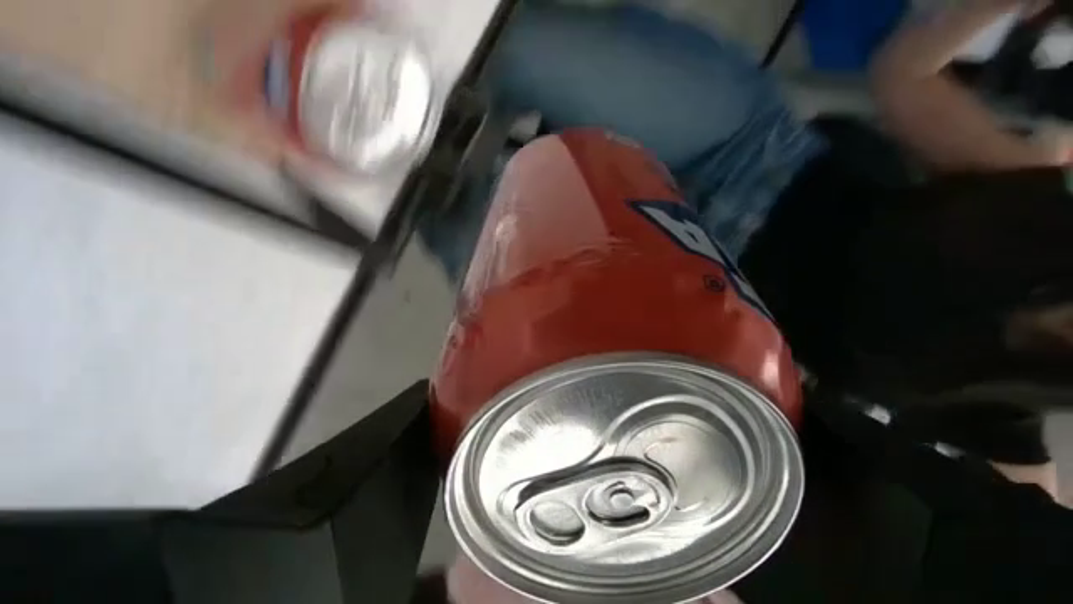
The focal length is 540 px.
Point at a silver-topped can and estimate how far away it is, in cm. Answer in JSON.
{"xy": [627, 470], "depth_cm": 8.8}
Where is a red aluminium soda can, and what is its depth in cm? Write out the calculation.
Pixel: (616, 388)
Edge pixels: (438, 366), (793, 366)
Size in the image = 793 - 438 = 355 px
Real size: about 5.8 cm
Depth = focal length * real size / size in the image = 540 * 5.8 / 355 = 8.8 cm
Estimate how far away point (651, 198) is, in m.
0.11
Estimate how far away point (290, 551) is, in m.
0.05
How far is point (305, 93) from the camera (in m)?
0.19
